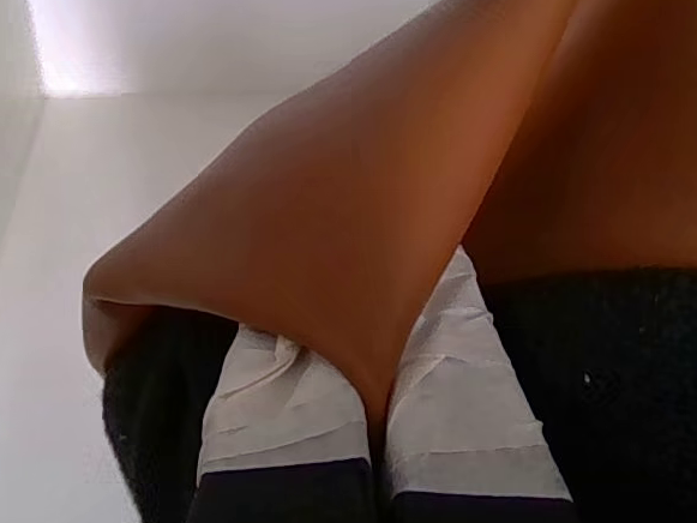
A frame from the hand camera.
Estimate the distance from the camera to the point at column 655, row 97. 5.7 inches.
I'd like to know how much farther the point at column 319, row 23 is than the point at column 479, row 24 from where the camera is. 20.4 inches.
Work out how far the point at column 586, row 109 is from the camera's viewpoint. 5.9 inches.
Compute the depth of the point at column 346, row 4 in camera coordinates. 25.0 inches.
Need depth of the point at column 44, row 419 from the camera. 16.4 inches.
